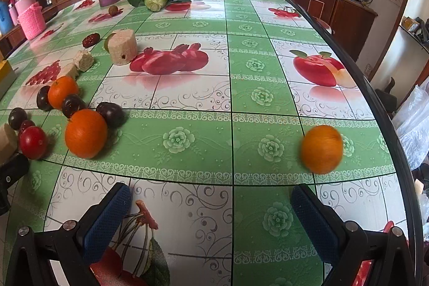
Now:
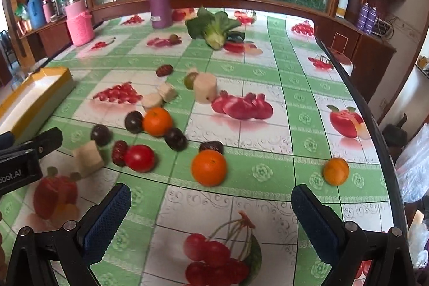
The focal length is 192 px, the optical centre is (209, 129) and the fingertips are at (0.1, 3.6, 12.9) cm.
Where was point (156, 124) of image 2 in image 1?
[56, 95]
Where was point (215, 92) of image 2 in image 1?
[134, 49]
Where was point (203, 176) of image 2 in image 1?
[77, 147]
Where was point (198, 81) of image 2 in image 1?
[113, 40]
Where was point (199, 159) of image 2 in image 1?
[72, 125]
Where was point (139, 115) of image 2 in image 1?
[48, 90]
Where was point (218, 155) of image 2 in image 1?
[96, 116]
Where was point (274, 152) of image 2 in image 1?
[201, 110]
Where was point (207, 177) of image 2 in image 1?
[81, 148]
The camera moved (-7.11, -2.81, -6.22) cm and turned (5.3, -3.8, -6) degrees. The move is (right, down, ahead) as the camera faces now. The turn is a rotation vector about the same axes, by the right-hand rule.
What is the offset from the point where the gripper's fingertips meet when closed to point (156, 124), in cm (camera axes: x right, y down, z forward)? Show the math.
Same point in image 1: (56, 95)
Lens distortion: too large to triangulate
Estimated depth: about 21.0 cm
Right of the camera: about -6.0 cm
Down from the camera: about -0.5 cm
Offset = (right, down, depth) - fingertips = (-6.0, -0.5, 21.0) - (0.1, 3.6, 12.9) = (-6.1, -4.1, 8.1) cm
Between the fingers? no
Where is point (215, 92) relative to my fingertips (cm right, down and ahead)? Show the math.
Same point in image 1: (134, 49)
Lens distortion: too large to triangulate
Estimated depth: about 26.4 cm
Right of the camera = (x - centre x) * depth / focal length = (215 - 209) * 26.4 / 192 = 0.8 cm
Down from the camera = (y - centre y) * depth / focal length = (92 - 129) * 26.4 / 192 = -5.1 cm
Offset = (right, down, depth) - fingertips = (0.8, -5.1, 26.4) - (0.1, 3.6, 12.9) = (0.7, -8.7, 13.5) cm
Between the fingers? no
